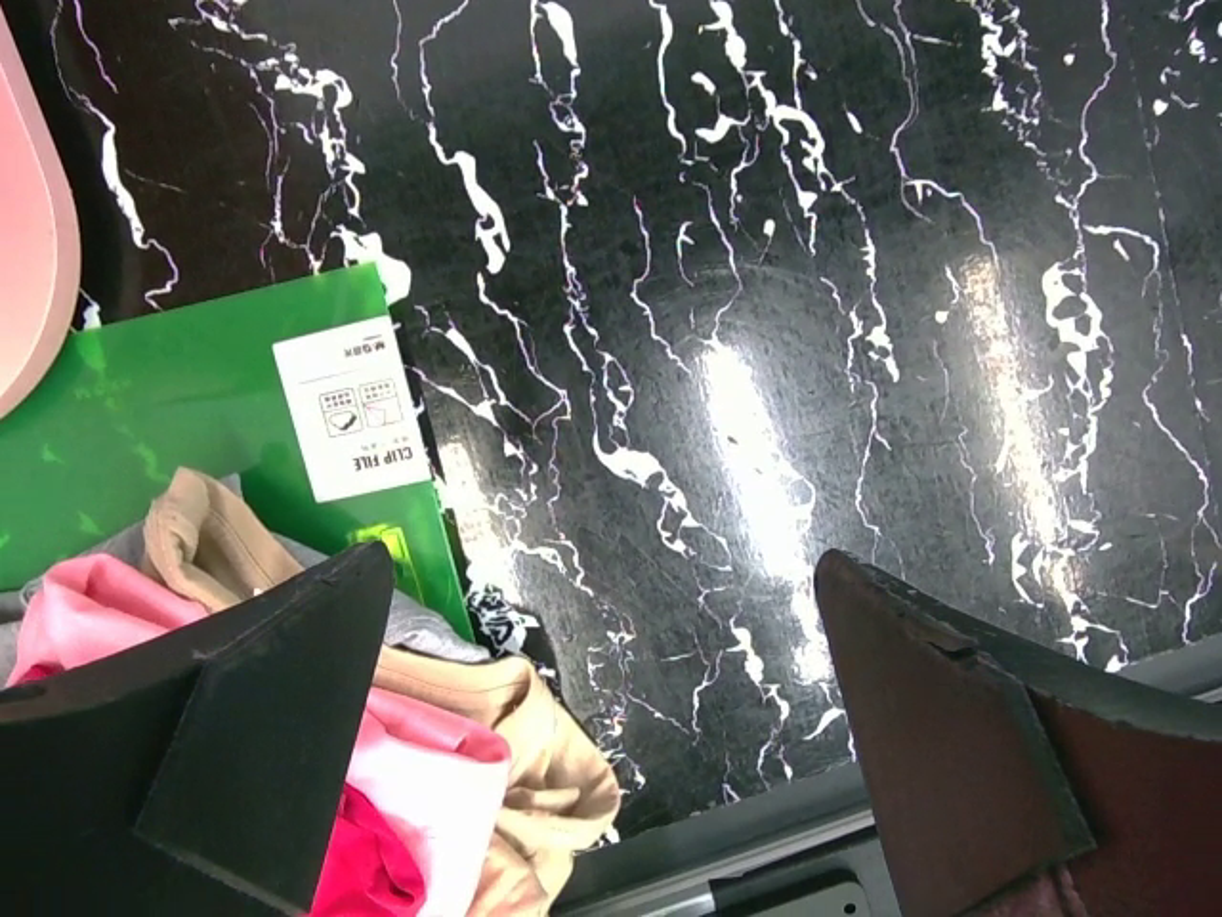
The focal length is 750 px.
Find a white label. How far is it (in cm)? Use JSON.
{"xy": [340, 373], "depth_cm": 31.4}
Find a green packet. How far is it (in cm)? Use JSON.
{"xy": [149, 396], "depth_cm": 31.8}
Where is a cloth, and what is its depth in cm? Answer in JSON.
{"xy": [430, 768], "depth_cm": 26.6}
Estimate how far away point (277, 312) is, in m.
0.314
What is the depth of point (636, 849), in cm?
36.4
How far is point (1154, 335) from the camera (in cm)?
34.9
